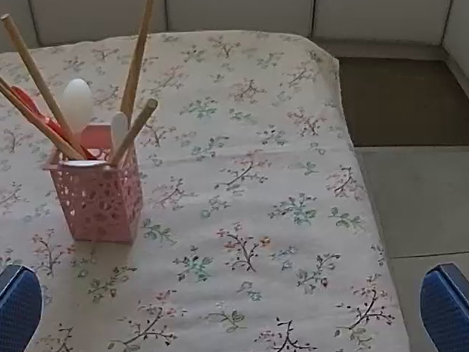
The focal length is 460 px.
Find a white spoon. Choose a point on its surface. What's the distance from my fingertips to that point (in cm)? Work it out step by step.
Where the fingertips would meet: at (236, 264), depth ≈ 12.9 cm
White spoon: at (77, 102), depth ≈ 44.3 cm
Ahead = object depth - fingertip depth = 44.3 - 12.9 = 31.4 cm
Right of the fingertips ≈ -15.9 cm
Down from the fingertips ≈ -7.4 cm
Distance = √(ahead² + right² + down²) = √(31.4² + (-15.9)² + (-7.4)²) = 36.0 cm
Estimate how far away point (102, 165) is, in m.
0.393
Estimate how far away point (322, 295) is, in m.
0.411
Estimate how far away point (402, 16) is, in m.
1.213
